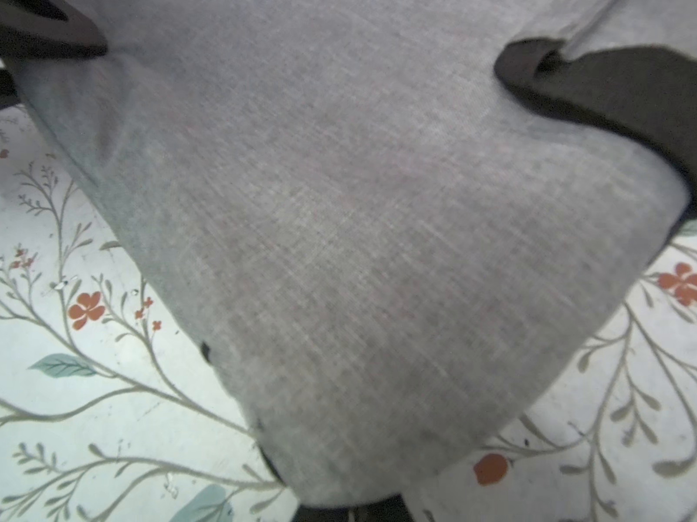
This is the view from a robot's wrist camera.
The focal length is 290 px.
> Figure out whether the spot at pixel [330, 450] or the spot at pixel [473, 81] is nearer the camera.
(1) the spot at pixel [330, 450]
(2) the spot at pixel [473, 81]
1
> The spot at pixel [656, 433] — depth?
(1) 18cm
(2) 4cm
(3) 9cm
3
> What's the depth of the spot at pixel [590, 496] in this frame?
(1) 9cm
(2) 15cm
(3) 27cm
(4) 5cm
1
> What's the depth to the spot at pixel [466, 35]?
(1) 6cm
(2) 10cm
(3) 18cm
2
> How much distance separates the camera from the spot at pixel [270, 80]?
(1) 15cm
(2) 11cm
2
> What is the depth value of the spot at pixel [248, 499]?
(1) 6cm
(2) 16cm
(3) 10cm
3
> Distance of the spot at pixel [330, 450] relative to the spot at pixel [473, 81]?
(1) 6cm
(2) 11cm
2
